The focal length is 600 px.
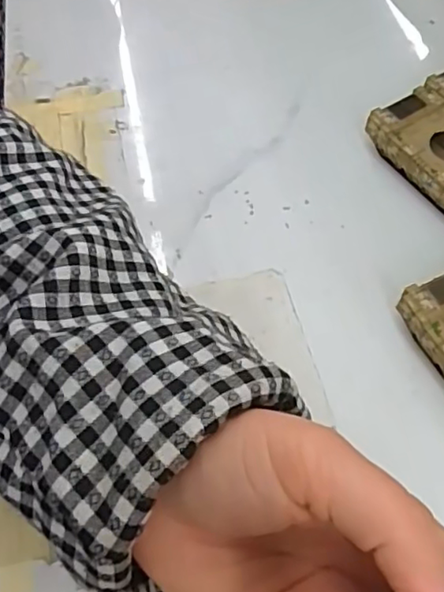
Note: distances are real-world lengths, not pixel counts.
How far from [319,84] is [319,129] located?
0.049 meters

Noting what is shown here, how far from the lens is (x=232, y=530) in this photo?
0.180m

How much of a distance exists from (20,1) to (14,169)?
0.281m

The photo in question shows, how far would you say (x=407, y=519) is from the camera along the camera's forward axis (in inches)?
6.09

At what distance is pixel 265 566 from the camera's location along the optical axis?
197 millimetres

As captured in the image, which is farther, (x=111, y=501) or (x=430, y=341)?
(x=430, y=341)

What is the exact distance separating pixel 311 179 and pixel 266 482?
0.224 meters

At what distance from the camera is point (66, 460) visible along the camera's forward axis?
0.181m

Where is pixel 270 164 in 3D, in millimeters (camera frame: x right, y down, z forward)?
(30, -81, 358)

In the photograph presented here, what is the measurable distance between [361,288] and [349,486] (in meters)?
0.169

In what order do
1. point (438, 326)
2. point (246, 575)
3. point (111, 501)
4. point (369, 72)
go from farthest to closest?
point (369, 72)
point (438, 326)
point (246, 575)
point (111, 501)

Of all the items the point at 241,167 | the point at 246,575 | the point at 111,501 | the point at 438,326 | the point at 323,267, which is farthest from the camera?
the point at 241,167

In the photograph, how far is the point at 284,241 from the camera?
330mm

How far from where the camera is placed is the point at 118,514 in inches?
6.77

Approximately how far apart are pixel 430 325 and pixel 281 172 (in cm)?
13.2

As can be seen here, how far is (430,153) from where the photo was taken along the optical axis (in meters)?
0.331

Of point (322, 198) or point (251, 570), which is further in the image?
point (322, 198)

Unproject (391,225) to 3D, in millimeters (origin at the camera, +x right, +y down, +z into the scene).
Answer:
(98, -41, 337)

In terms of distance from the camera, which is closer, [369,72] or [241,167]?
[241,167]

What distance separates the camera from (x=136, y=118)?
1.234 feet

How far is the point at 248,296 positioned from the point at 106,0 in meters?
0.305

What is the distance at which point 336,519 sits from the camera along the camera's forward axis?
15.9 centimetres

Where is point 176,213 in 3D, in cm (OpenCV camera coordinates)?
(-2.6, -4.8, 33.8)
